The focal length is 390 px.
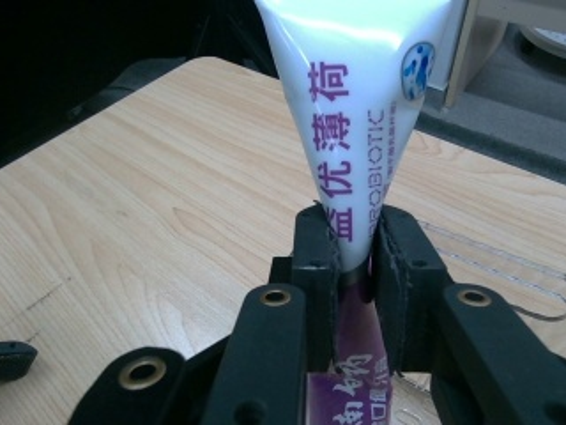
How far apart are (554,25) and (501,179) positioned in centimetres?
99.9

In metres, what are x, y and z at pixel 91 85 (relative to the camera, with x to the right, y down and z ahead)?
(-0.660, -0.439, 1.391)

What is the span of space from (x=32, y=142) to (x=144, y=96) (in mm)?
1167

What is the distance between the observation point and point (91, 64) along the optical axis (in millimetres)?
1352

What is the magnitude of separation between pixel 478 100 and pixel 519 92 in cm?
16.4

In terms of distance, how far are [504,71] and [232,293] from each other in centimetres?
159.0

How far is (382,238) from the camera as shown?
8.7 cm

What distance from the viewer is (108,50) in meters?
1.371

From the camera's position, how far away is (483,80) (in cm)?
139.1

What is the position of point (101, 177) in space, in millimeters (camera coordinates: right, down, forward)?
(-145, -28, 324)

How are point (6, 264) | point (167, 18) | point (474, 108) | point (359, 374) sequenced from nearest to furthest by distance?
point (359, 374), point (6, 264), point (474, 108), point (167, 18)

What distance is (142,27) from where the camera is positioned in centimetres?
141.1

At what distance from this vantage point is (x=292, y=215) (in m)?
0.277

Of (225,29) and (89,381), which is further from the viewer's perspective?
(225,29)

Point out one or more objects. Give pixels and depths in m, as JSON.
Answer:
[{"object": "toothpaste tube", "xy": [354, 107], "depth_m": 0.072}]

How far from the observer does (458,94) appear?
52.36 inches

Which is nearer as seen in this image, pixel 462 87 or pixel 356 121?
pixel 356 121

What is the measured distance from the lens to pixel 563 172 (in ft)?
3.460
